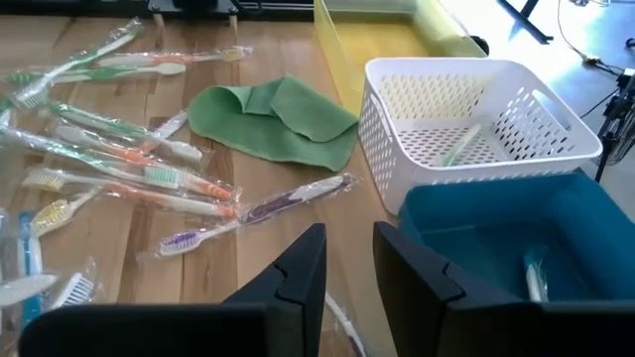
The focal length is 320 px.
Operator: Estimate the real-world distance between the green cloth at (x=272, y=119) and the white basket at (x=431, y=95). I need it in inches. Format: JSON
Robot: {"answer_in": 7.2}
